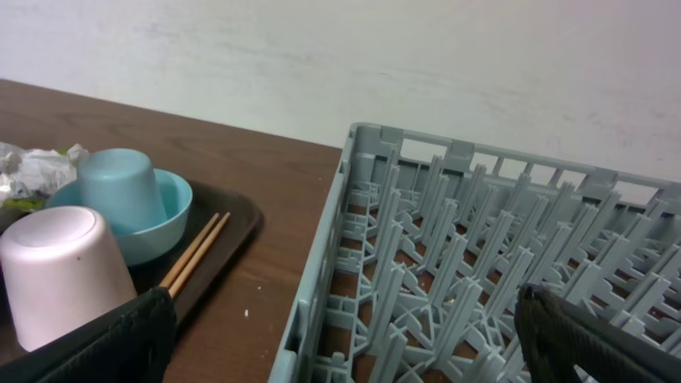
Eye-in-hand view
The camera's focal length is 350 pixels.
| pixel (x=234, y=268) observed depth | 330 millimeters |
| pixel (x=177, y=263) z-depth | 317 millimeters |
| depth of pixel (x=610, y=193) | 388 millimeters |
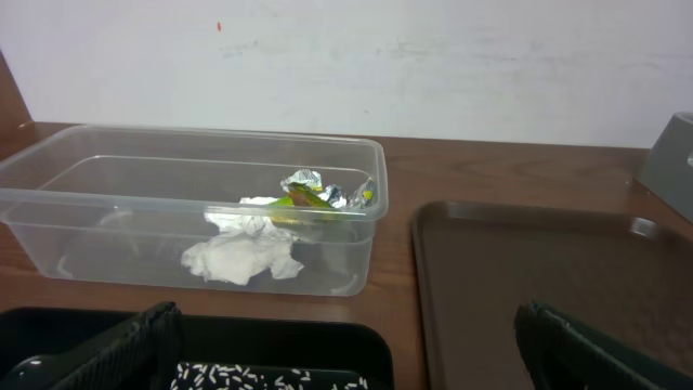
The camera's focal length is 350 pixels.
| pixel (x=169, y=176) observed depth | 380 millimeters |
| pixel (x=421, y=208) z-depth | 408 millimeters |
| depth of pixel (x=209, y=223) | 263 millimeters |
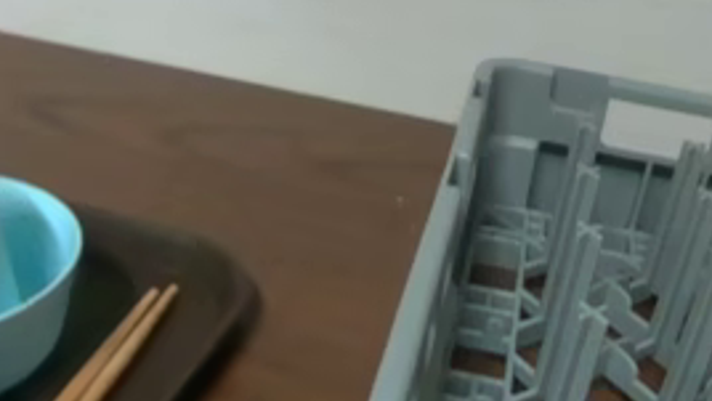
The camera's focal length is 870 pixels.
| pixel (x=402, y=38) observed depth | 582 millimeters |
| pixel (x=240, y=343) z-depth | 381 millimeters |
| depth of pixel (x=89, y=312) | 382 millimeters |
